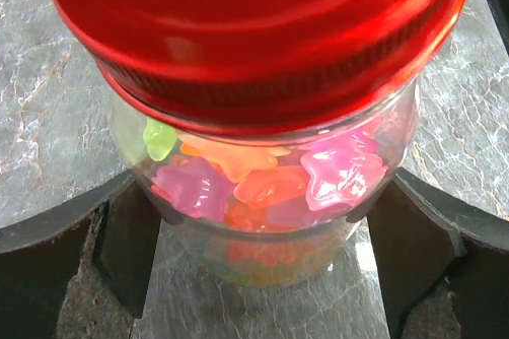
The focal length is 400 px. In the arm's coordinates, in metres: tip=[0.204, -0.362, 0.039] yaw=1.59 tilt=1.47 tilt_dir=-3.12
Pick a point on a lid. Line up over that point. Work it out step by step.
Lid: pixel (245, 0)
Spot straight below the gripper: (269, 191)
Gap right in the picture ≈ 0.002 m
Gap up in the picture ≈ -0.029 m (measured parallel to the ground, though from here the point appears above the landing spot)
Picture right, in the arm's axes = (cos(yaw), sin(yaw)) = (cos(1.59), sin(1.59)) = (-0.019, 1.000)
Picture up, in the arm's axes = (-sin(yaw), cos(yaw)) = (-1.000, -0.019)
Move = gap right · picture right + gap up · picture up = 0.002 · (-0.019, 1.000) + (-0.029) · (-1.000, -0.019) = (0.029, 0.003) m
New position = tip + move = (0.204, -0.362) + (0.029, 0.003) = (0.233, -0.359) m
Length of the move = √(0.029² + 0.003²) = 0.029 m
Lined up before moving (within 0.02 m)? 0.029 ≥ 0.02, so no
